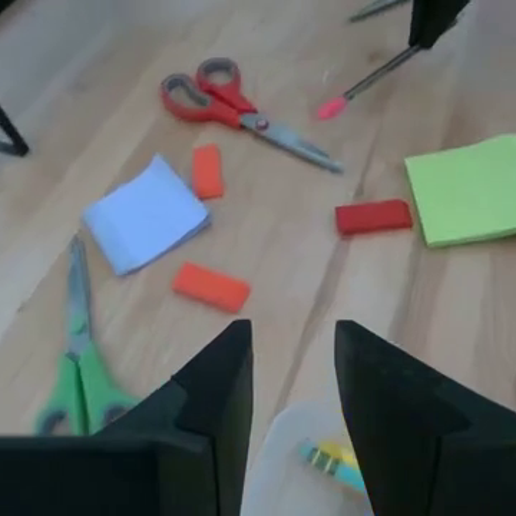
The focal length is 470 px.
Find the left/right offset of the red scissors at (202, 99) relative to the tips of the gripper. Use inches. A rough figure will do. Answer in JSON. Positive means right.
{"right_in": -2}
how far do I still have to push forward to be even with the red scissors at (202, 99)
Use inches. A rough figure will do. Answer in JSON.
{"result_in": 13}
